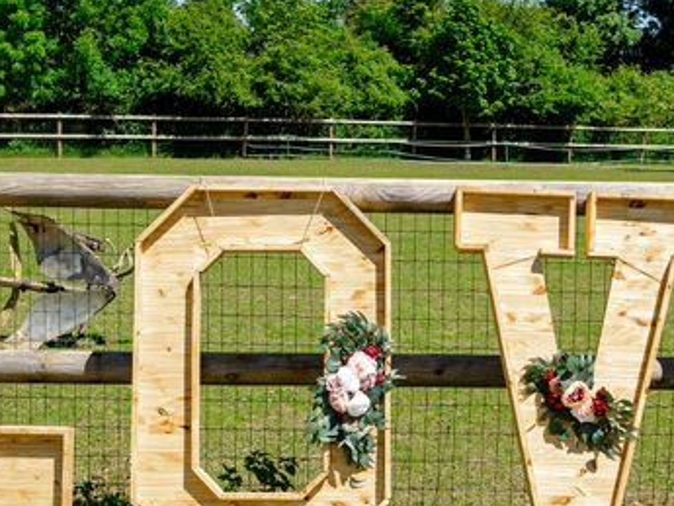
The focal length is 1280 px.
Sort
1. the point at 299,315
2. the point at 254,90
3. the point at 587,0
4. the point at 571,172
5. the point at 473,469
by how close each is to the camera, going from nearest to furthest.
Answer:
the point at 473,469
the point at 299,315
the point at 571,172
the point at 254,90
the point at 587,0

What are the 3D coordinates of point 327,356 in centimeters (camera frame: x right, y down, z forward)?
(-4, 44, 543)

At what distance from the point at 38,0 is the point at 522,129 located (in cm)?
1658

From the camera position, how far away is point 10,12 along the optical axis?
42.1 metres

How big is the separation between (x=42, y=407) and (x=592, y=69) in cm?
3965

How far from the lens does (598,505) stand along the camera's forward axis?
543cm

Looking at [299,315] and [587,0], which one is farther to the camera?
[587,0]

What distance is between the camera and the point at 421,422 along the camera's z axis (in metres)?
8.00

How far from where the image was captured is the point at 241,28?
43137mm

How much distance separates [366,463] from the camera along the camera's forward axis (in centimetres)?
540

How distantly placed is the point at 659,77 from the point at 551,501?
40.7 m

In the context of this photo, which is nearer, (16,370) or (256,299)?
(16,370)

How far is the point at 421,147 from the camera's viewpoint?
41.0 meters

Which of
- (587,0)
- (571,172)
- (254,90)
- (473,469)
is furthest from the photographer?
(587,0)

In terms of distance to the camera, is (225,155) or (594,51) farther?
(594,51)

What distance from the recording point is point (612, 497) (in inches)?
214

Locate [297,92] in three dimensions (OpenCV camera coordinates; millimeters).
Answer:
(-1191, -4920, 39586)

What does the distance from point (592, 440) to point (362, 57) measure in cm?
3814

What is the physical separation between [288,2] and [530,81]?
344 inches

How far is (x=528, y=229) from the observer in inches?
223

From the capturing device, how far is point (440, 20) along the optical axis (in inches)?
1716

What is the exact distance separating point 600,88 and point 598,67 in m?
8.95

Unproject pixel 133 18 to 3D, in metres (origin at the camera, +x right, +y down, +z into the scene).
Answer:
(-6.75, -7.79, 43.18)
